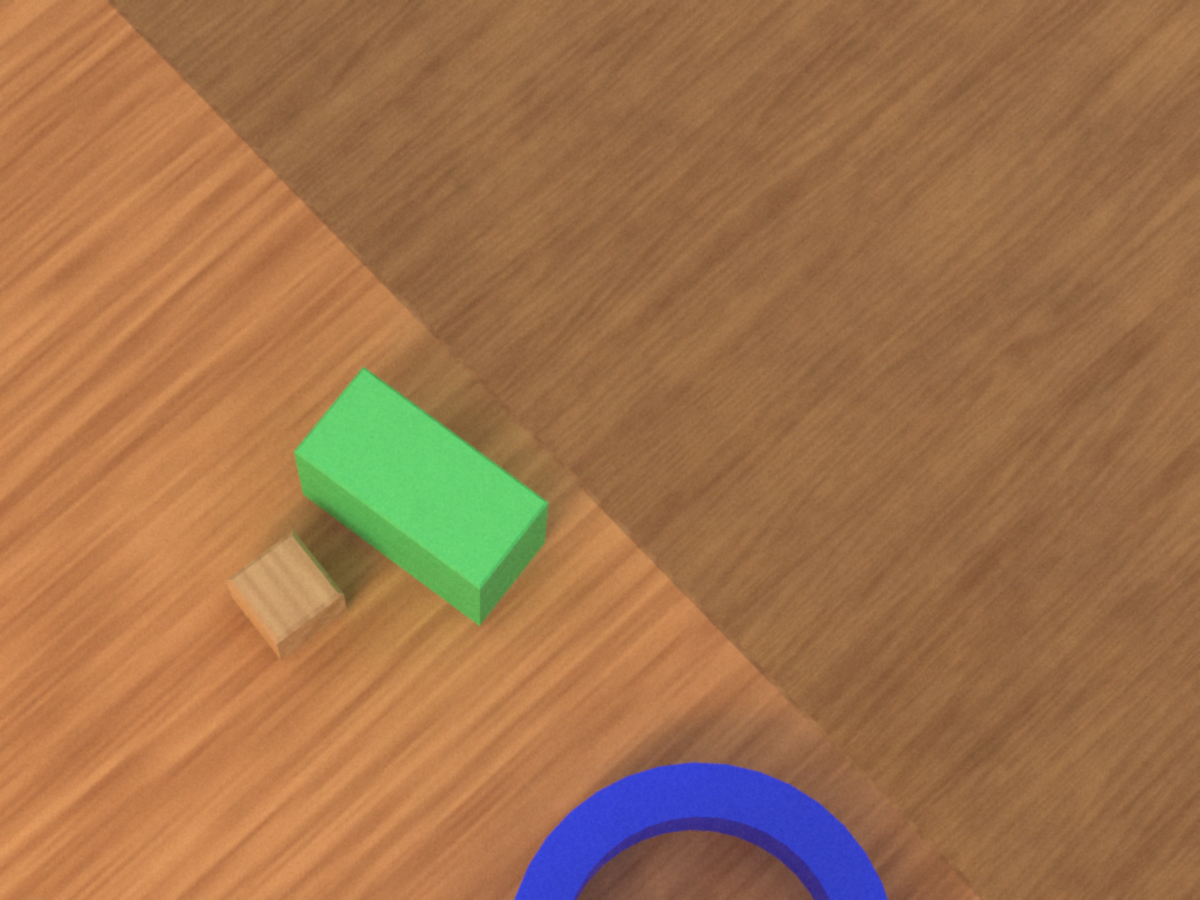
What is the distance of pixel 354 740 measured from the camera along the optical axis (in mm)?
814

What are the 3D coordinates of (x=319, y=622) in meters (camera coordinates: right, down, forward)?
(-0.079, 0.048, 0.811)

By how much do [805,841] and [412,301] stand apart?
0.766m

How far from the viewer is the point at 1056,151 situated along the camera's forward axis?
1.552 metres

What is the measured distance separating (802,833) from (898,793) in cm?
67.5

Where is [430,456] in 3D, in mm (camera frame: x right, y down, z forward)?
(-46, 2, 790)

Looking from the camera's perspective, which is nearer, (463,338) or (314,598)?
(314,598)

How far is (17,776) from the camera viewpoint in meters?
0.807

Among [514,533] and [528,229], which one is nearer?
[514,533]

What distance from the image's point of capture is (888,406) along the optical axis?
1.508 meters

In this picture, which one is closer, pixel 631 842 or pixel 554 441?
pixel 631 842

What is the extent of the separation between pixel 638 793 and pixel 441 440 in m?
0.110

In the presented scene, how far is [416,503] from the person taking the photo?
0.786 meters

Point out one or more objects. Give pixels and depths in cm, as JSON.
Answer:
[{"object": "cube", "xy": [287, 595], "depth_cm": 80.1}]

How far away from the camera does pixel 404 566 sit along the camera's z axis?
0.822 meters

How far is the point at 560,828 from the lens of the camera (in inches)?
30.90

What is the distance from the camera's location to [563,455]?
149.4 cm

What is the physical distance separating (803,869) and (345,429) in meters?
0.174
